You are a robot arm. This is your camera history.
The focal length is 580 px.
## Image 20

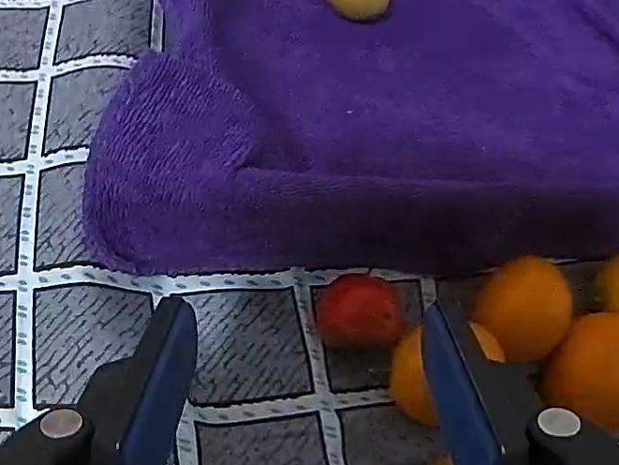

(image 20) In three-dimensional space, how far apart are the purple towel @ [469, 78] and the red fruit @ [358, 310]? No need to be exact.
12 cm
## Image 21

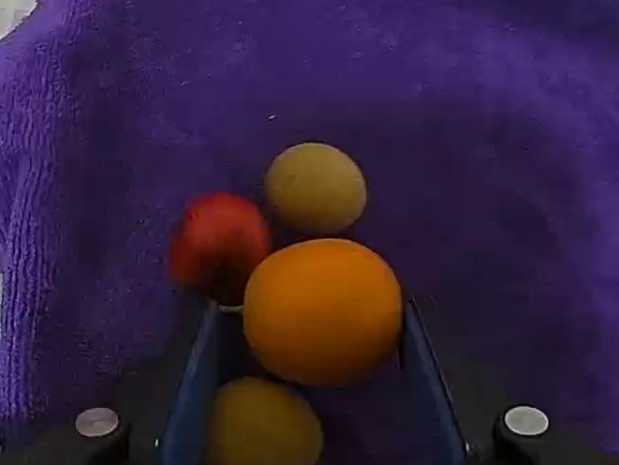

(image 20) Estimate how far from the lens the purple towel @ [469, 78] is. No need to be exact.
23 cm
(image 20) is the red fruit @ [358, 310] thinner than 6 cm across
Yes
